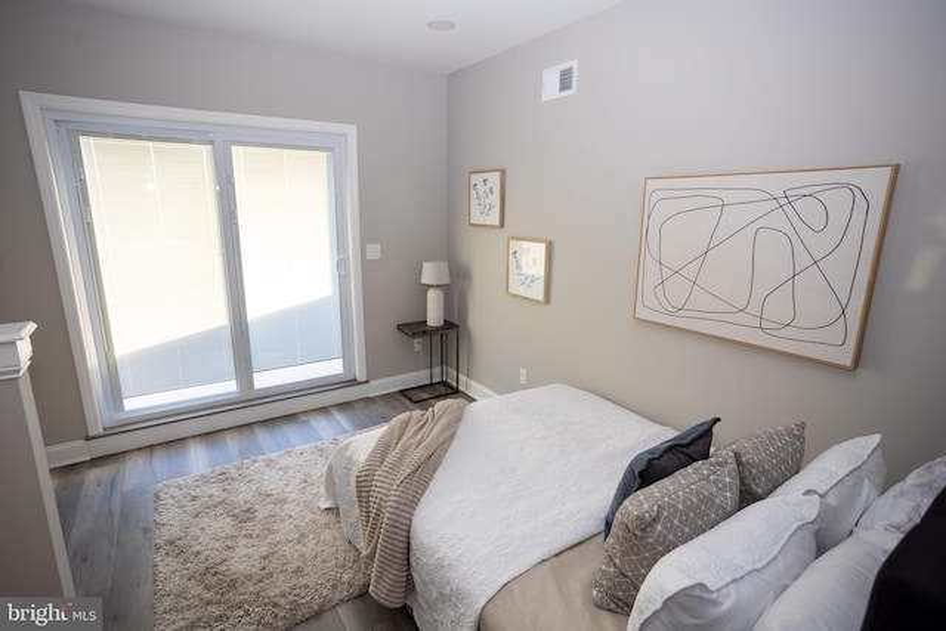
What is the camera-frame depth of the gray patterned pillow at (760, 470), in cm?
139.8
